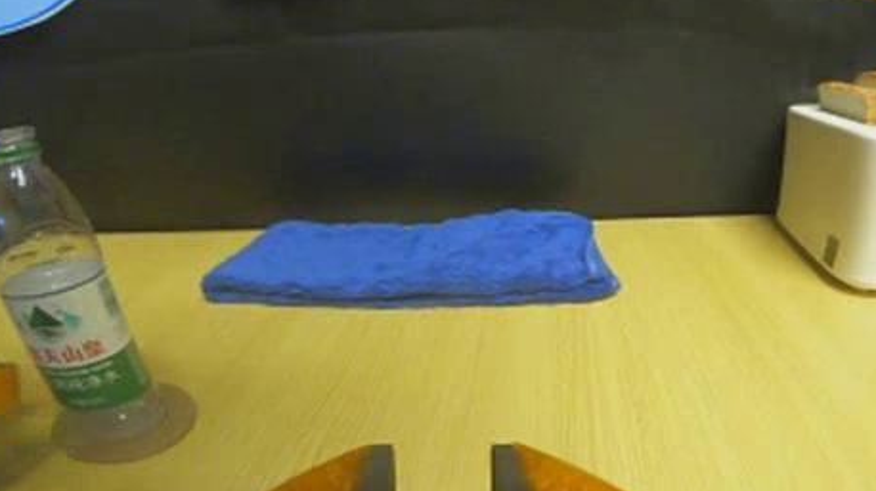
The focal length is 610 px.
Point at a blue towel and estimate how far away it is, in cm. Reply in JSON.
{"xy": [515, 256], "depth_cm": 51.3}
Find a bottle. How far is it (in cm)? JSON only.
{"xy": [123, 413], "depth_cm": 30.6}
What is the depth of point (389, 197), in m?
0.62
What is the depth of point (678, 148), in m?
0.56
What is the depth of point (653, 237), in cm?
57.4
